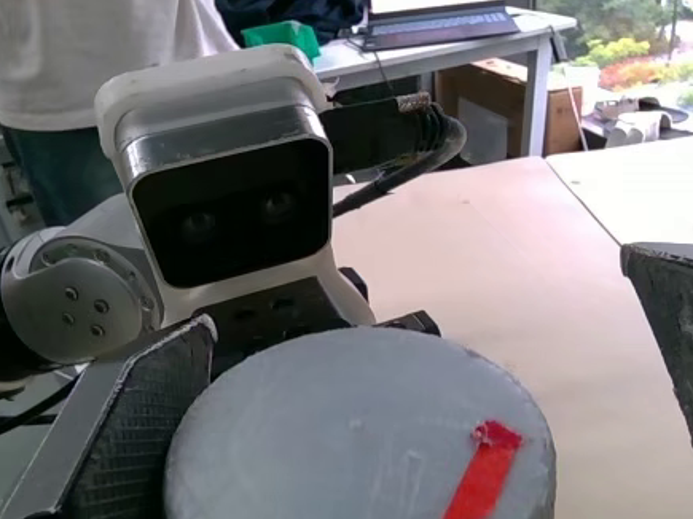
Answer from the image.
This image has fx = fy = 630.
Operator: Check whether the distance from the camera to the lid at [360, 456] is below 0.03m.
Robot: No
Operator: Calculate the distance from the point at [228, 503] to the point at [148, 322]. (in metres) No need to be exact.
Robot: Approx. 0.18m
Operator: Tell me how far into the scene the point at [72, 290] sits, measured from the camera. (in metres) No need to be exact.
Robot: Approx. 0.24m
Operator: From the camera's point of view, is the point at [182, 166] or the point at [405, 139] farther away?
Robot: The point at [405, 139]
